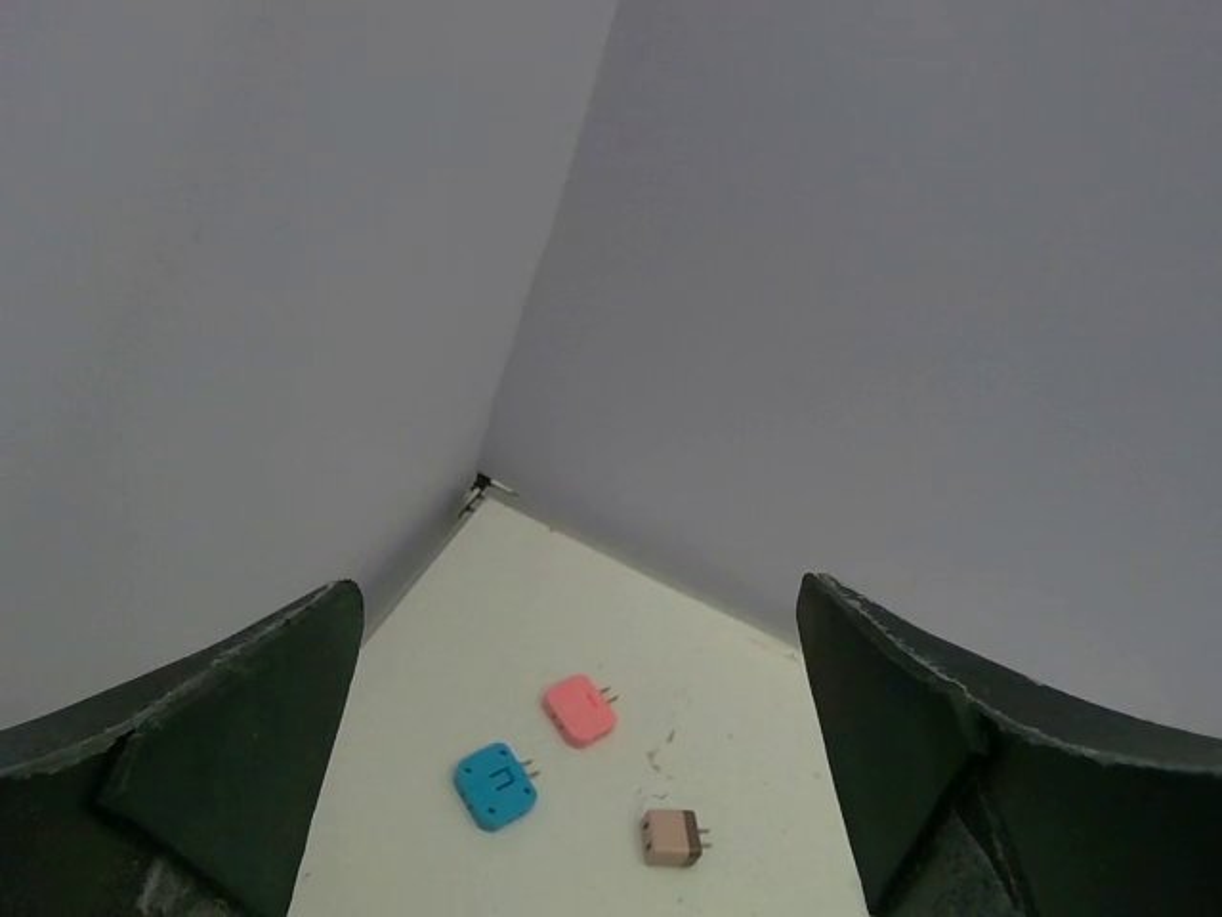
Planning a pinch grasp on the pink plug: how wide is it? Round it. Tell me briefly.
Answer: 6 centimeters, roughly.
